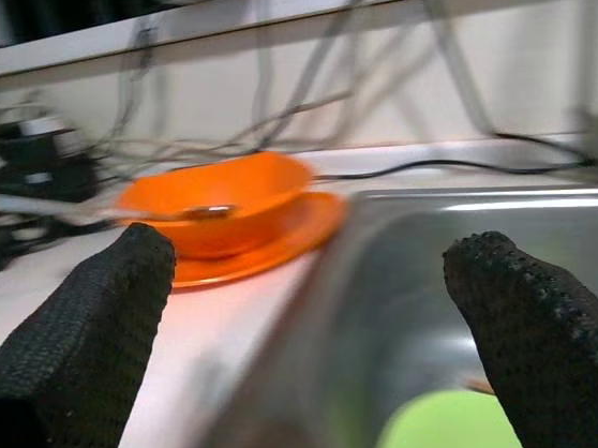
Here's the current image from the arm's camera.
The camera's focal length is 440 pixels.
Depth-wise, which is further back, the surface at (x=40, y=315) or the surface at (x=431, y=405)? -> the surface at (x=431, y=405)
How long would a straight line from the surface at (x=282, y=285) to the surface at (x=431, y=405) be? -> 18.8 cm
depth of the surface at (x=597, y=25) -> 43.6 cm
What's the camera's distance to the surface at (x=282, y=285)? -> 33.0 cm
Depth to the surface at (x=227, y=244), please. -> 36.0 cm
